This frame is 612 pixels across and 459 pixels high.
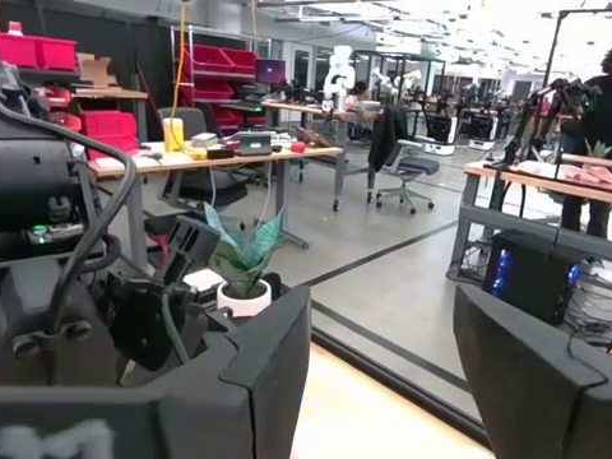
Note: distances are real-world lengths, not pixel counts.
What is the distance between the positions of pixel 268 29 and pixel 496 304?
6009 mm

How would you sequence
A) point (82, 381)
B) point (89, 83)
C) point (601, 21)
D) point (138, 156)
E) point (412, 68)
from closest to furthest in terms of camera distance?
point (82, 381), point (138, 156), point (601, 21), point (89, 83), point (412, 68)

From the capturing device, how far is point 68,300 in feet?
0.768

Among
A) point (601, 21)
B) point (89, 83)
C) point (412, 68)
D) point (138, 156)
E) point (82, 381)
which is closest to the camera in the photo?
point (82, 381)

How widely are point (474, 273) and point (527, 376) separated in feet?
10.068

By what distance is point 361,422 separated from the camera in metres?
0.581

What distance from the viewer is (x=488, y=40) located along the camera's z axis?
16.055 ft

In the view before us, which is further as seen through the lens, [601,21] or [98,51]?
[98,51]

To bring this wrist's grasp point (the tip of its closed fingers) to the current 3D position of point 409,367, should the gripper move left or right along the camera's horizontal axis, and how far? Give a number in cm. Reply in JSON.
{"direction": "right", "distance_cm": 50.0}

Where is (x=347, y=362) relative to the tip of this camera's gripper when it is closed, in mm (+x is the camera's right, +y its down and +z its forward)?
(53, 211, 594)

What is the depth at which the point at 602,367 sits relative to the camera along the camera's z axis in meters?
0.058

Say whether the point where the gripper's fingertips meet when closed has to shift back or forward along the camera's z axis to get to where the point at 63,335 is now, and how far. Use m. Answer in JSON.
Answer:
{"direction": "forward", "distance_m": 0.120}

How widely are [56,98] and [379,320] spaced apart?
195.5 cm

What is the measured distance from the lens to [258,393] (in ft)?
0.200

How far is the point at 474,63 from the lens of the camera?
5.043 metres

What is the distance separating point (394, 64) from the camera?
5.264 m

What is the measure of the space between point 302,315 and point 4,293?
228mm

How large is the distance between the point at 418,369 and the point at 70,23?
14.884ft

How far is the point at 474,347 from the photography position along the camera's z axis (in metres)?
0.087

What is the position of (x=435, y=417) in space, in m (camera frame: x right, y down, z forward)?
(0.193, 0.280, 0.591)

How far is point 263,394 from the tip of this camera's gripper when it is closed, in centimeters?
5.2

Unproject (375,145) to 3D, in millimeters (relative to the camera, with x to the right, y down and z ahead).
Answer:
(738, -876, 4255)

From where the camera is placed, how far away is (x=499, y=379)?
0.077 metres

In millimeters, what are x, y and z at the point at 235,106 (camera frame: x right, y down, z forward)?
(-805, -1425, 4827)

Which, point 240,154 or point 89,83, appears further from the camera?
point 89,83

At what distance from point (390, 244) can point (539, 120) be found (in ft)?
4.809
